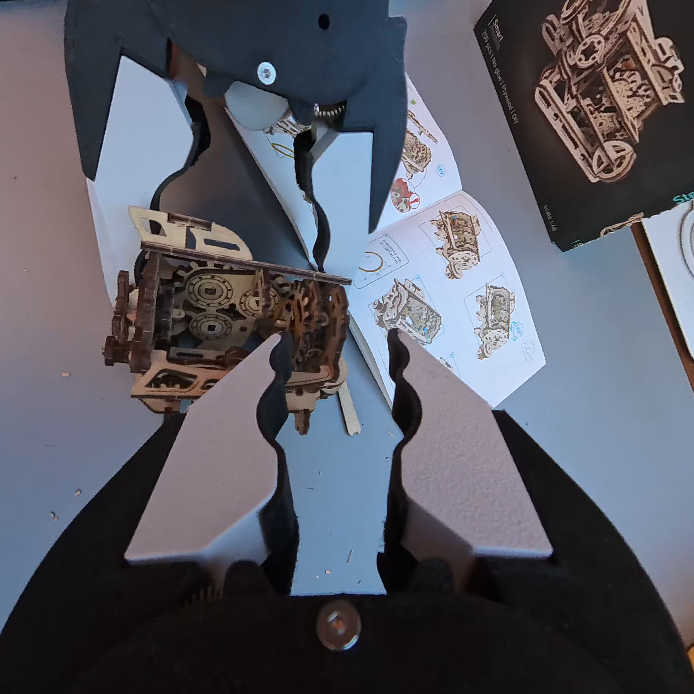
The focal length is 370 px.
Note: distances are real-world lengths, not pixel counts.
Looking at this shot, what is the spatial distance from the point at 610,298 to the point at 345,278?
11.81 inches

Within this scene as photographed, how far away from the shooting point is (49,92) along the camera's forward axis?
0.193 m

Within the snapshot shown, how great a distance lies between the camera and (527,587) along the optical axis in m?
0.056

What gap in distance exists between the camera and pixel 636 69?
23.9 centimetres

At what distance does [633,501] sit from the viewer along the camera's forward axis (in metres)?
0.319

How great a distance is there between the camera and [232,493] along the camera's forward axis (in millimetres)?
71

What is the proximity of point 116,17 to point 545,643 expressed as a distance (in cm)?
17.3

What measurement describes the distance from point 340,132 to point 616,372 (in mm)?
326

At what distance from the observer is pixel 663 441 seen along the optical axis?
0.345 metres

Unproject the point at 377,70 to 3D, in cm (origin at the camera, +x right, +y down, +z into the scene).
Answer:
(1.1, -9.6, 13.6)

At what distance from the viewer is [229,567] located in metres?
0.063

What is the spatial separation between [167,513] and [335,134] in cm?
13.9

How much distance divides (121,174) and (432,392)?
129 millimetres

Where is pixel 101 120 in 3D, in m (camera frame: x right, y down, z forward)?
(-0.079, -0.072, 0.122)

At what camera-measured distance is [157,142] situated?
0.426 feet

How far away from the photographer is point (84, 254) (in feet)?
0.614

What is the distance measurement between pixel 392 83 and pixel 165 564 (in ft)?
0.525

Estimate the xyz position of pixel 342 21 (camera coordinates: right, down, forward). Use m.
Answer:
(-0.001, -0.101, 0.122)
